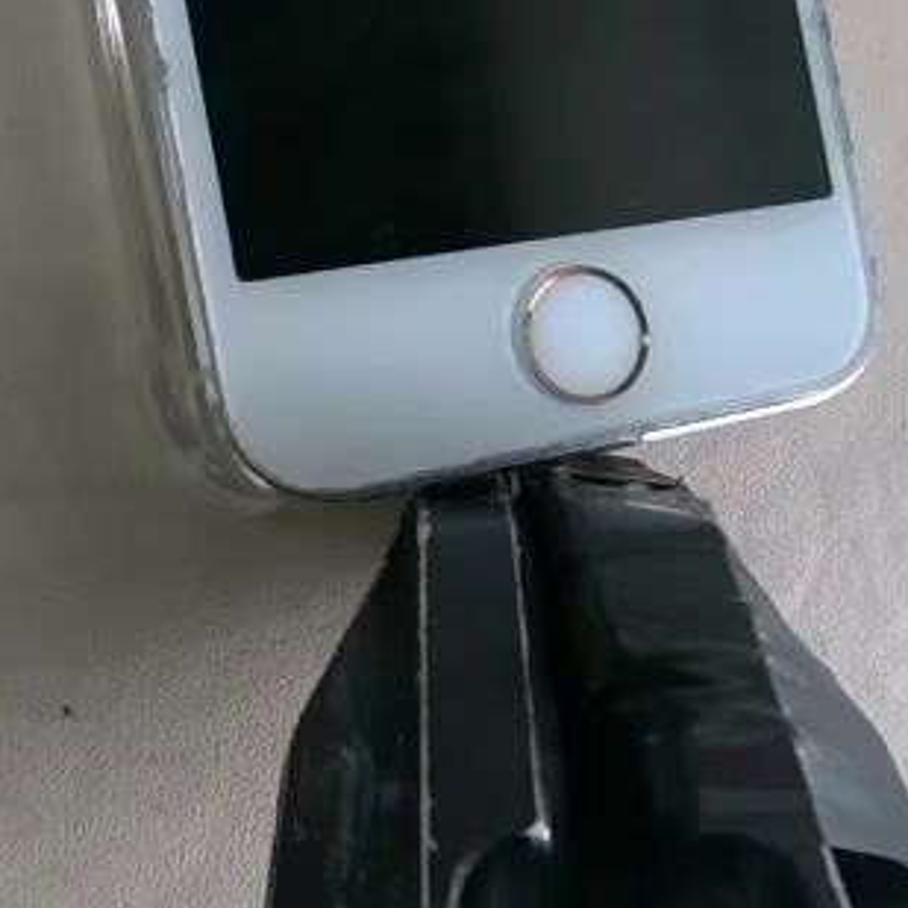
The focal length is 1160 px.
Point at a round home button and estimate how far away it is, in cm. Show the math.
Location: (583, 318)
Edges: (584, 268), (584, 404)
Size in the image = 404 - 268 = 136 px
True size ≈ 1.1 cm
Distance from the camera = focal length * true size / size in the image = 1160 * 1.1 / 136 = 9.4 cm
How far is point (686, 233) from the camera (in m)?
0.10
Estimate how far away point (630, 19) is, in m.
0.09
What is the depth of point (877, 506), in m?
0.12
